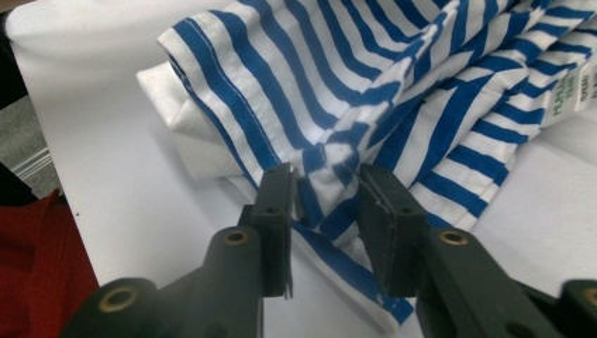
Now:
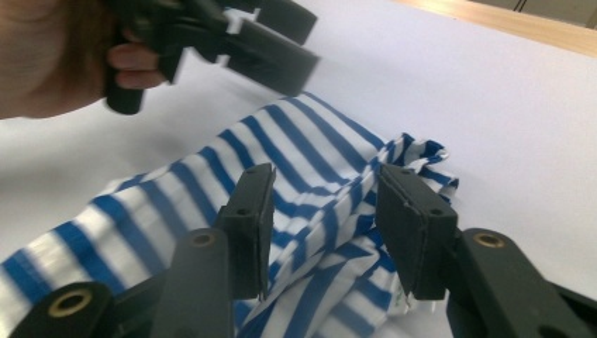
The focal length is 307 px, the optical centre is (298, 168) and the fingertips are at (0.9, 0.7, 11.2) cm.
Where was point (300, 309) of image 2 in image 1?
[445, 117]
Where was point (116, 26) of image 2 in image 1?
out of view
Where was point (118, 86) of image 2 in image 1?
out of view
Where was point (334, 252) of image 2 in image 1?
[474, 66]
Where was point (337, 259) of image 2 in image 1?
[481, 71]
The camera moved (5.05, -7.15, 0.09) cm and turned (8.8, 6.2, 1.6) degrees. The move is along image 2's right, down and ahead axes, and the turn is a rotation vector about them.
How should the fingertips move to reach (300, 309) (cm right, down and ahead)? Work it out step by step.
Same point in image 1: (445, 117)
Lens distortion: small
Without the rotation = (445, 117) rotated by (-8.8, -6.2, -1.6) degrees = (404, 162)
Parallax in y = 162 − 309 = -147 px
Pixels from centre = 162 − 168 = -6 px
Depth = (focal length × move down − pixels from centre × move ahead) ÷ parallax = (307 × (-7.15) − (-6) × 0.09) ÷ (-147) = (-2195.05 − (-0.54)) ÷ (-147) = -2194.51 ÷ (-147) = 14.9 cm
Right of the camera = (x − centre x) × depth ÷ focal length = (300 − 298) × 14.9 ÷ 307 = 0.1 cm
Down from the camera = (y − centre y) × depth ÷ focal length = (309 − 168) × 14.9 ÷ 307 = 6.8 cm
Offset = (right, down, depth) − fingertips = (0.1, 6.8, 14.9) − (0.9, 0.7, 11.2) = (-0.8, 6.1, 3.7) cm
If I closed now, would that point be between the fingertips? no
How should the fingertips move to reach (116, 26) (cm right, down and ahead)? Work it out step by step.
Same point in image 1: out of view, so can't triangulate
Estimated depth ≈ 18.5 cm
Right of the camera ≈ -11.1 cm
Down from the camera ≈ -8.7 cm
Offset = (right, down, depth) − fingertips = (-11.1, -8.7, 18.5) − (0.9, 0.7, 11.2) = (-12.0, -9.4, 7.3) cm
If I closed now, would that point be between the fingertips? no
